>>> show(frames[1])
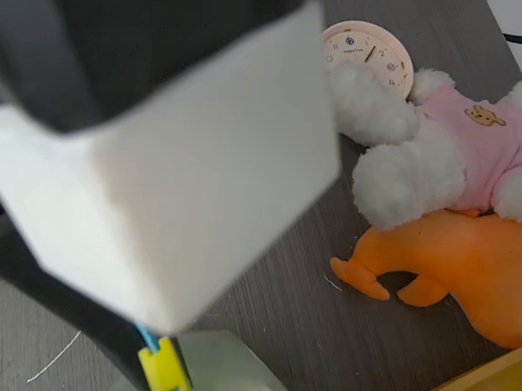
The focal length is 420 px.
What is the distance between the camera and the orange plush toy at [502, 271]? 396 millimeters.
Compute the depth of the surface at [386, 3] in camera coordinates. 590 millimeters.
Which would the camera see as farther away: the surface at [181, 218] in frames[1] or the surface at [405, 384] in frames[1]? The surface at [405, 384] in frames[1].
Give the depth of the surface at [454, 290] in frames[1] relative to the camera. 422 millimeters.
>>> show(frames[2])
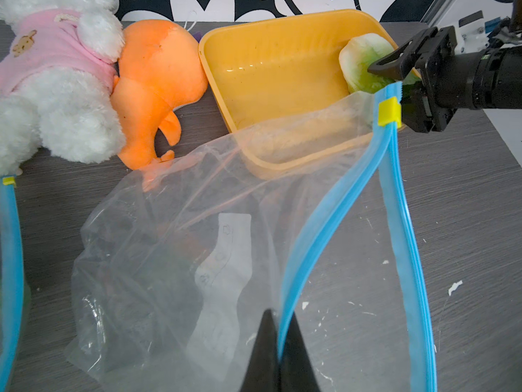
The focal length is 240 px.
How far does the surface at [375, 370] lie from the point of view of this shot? 298 millimeters.
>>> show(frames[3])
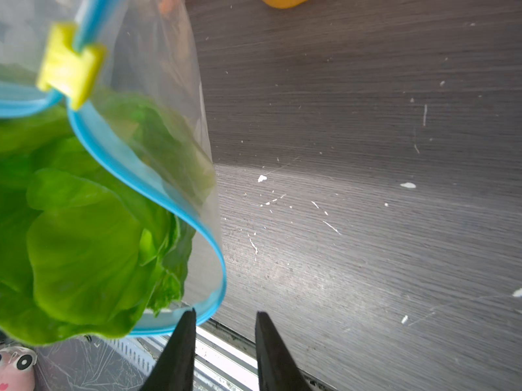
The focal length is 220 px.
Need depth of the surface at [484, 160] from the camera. 193 millimeters.
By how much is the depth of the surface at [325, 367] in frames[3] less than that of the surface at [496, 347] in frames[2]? 78 millimeters.
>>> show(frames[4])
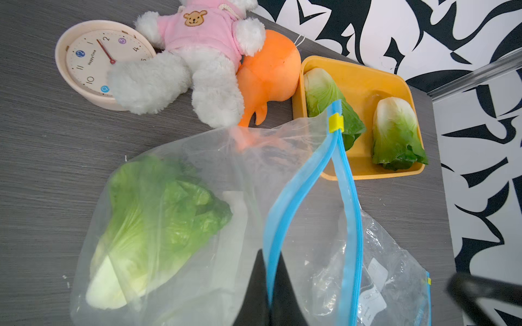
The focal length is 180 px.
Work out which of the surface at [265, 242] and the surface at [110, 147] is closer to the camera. The surface at [265, 242].
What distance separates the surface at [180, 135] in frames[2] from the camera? 359 millimeters.
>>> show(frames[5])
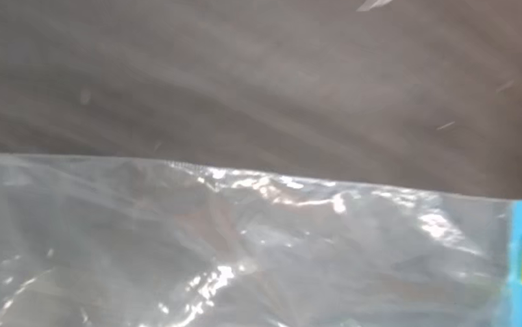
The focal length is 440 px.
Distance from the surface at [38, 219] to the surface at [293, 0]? 114 millimeters.
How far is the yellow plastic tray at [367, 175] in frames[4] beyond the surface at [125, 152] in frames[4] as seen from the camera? 85 millimeters.
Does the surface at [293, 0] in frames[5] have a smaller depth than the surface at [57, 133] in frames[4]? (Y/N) Y.
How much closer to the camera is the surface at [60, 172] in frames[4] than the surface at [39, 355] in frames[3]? 223 millimeters.
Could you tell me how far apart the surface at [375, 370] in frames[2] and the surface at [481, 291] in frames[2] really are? 206 millimeters.
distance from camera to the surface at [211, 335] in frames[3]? 300 millimeters.
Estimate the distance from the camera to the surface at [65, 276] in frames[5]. 128 millimeters.
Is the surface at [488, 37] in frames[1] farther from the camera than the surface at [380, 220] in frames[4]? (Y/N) Y.
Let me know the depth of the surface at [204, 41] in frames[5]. 153 millimeters.
